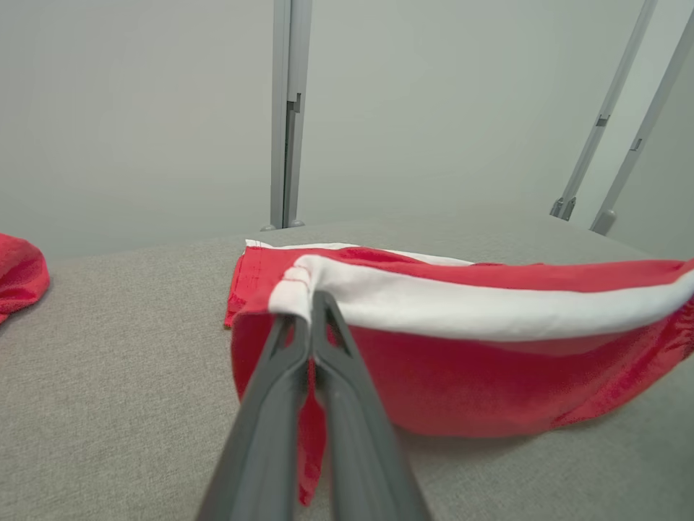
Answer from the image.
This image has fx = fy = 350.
The photo places the spot at pixel (571, 213) at a depth of 1.275 metres.
The z-distance from the camera to the spot at pixel (557, 440) is 0.237 metres.
From the viewpoint of this photo, the spot at pixel (464, 35) is 0.805 metres away.
